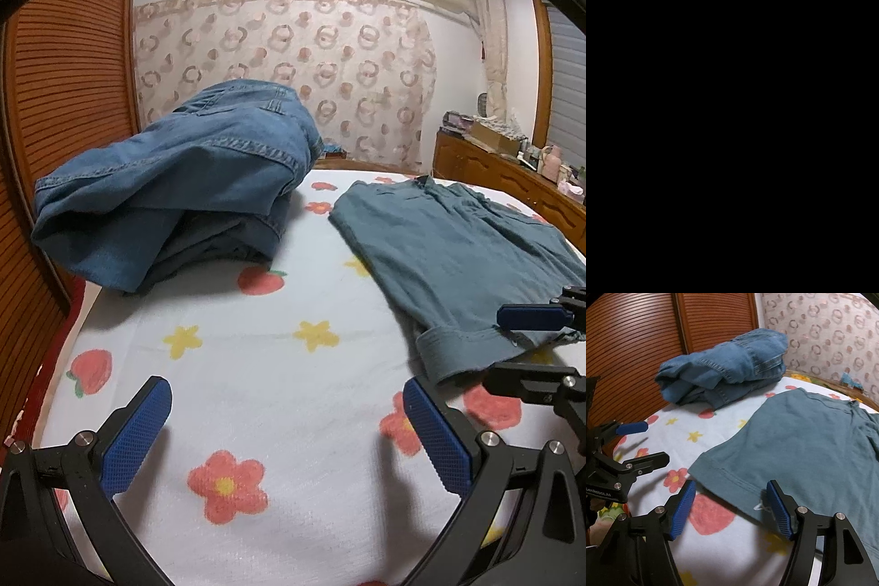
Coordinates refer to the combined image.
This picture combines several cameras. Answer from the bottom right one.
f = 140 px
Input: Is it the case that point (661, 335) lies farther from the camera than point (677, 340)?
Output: nope
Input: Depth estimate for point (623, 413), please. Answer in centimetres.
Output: approx. 61.0 centimetres
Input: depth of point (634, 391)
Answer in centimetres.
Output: approx. 61.7 centimetres
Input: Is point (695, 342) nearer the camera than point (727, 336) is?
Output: yep
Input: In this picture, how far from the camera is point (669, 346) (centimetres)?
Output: approx. 64.5 centimetres
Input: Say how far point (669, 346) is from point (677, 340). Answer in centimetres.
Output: approx. 6.1 centimetres
